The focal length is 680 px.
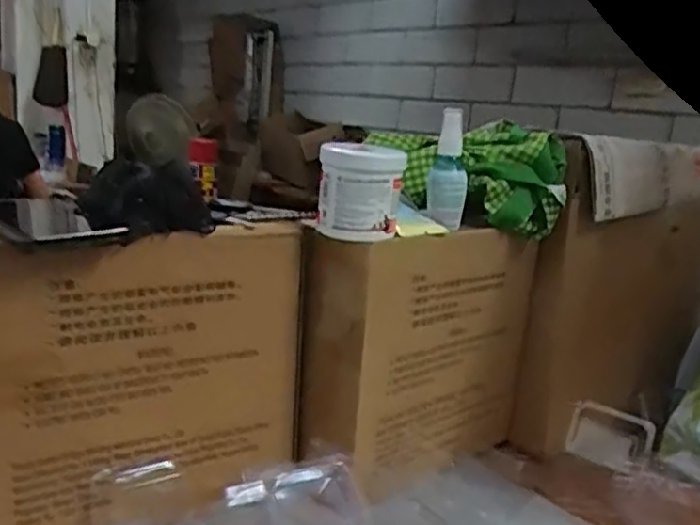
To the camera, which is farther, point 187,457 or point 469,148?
point 469,148

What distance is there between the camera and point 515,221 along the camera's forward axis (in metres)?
0.739

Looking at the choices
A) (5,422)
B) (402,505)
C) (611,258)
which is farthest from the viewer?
(611,258)

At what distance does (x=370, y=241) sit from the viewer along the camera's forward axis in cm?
62.3

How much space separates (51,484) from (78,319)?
0.141 m

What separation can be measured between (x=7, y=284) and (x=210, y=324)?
17.1 centimetres

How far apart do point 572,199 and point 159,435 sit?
50.8 cm

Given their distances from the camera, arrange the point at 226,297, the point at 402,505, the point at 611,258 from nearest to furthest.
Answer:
the point at 226,297
the point at 402,505
the point at 611,258

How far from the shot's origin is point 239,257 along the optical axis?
0.612 metres

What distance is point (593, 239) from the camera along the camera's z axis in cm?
80.1

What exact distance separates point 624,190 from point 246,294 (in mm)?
464

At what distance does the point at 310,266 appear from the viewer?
65.3 cm

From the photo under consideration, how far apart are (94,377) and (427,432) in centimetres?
34.8

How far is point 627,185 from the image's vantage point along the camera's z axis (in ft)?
2.617

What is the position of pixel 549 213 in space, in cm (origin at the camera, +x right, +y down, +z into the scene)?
(21.6, -5.3, 73.5)

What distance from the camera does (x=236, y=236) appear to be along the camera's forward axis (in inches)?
23.89

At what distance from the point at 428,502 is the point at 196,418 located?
0.835 feet

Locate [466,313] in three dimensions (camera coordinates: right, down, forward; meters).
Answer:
(0.124, 0.055, 0.725)

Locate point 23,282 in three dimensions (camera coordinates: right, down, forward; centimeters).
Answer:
(-24.8, 1.5, 51.9)

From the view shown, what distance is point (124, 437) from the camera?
586 millimetres

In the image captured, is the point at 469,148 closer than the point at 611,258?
Yes

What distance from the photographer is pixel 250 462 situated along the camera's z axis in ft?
2.187
